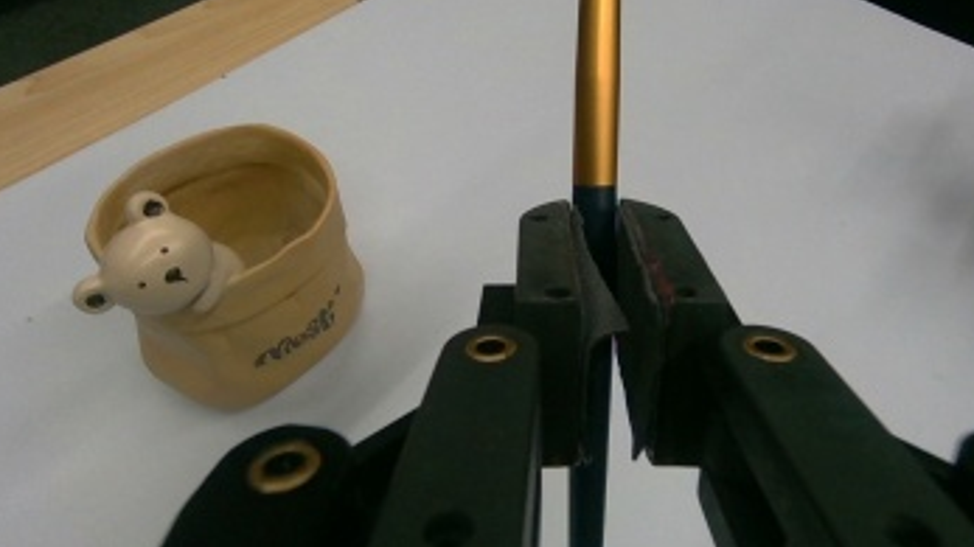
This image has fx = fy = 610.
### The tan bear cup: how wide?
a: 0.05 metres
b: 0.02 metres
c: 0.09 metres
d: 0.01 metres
c

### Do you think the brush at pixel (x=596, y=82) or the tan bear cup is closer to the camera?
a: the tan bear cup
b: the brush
b

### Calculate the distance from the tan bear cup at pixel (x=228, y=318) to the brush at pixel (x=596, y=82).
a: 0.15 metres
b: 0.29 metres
a

